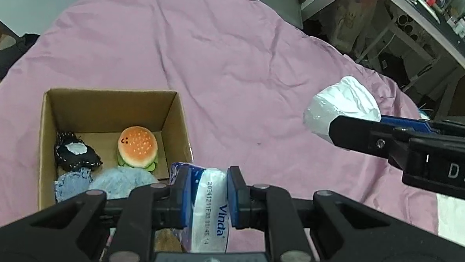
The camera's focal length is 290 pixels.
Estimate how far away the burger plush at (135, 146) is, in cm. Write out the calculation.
Physical size ~ 5.1 cm
Endpoints: (117, 142), (158, 152)
Size in pixels = sqrt((158 - 117)**2 + (152 - 142)**2) = 42 px
Depth = focal length * physical size / size in pixels = 290 * 5.1 / 42 = 35.2 cm
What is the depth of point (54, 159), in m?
0.30
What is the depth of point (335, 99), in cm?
17.0
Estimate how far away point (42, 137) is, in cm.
25.0
